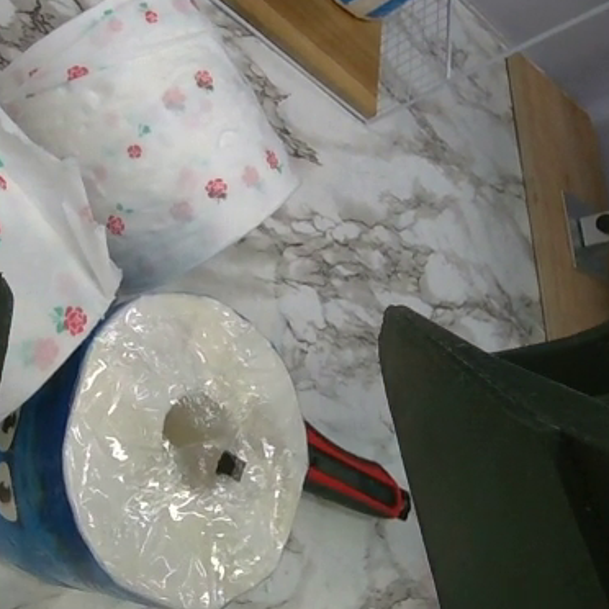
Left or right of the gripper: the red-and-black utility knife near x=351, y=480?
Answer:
Right
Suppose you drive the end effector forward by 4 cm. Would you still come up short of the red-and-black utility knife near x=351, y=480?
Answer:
Yes
